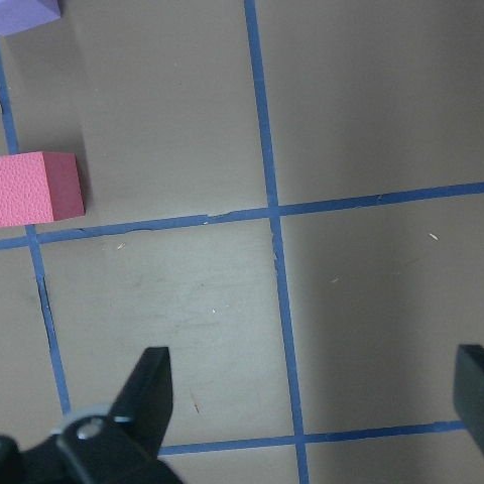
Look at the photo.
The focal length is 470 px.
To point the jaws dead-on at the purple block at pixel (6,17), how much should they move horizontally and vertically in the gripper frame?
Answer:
245 millimetres left, then 173 millimetres up
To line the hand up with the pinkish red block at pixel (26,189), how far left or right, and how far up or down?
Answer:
227 millimetres left, then 32 millimetres up
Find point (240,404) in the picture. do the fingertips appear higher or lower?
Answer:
higher
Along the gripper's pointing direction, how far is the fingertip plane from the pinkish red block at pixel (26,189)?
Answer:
about 239 millimetres
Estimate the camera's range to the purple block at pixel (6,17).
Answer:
about 393 millimetres
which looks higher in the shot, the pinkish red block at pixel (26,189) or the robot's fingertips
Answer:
the pinkish red block at pixel (26,189)
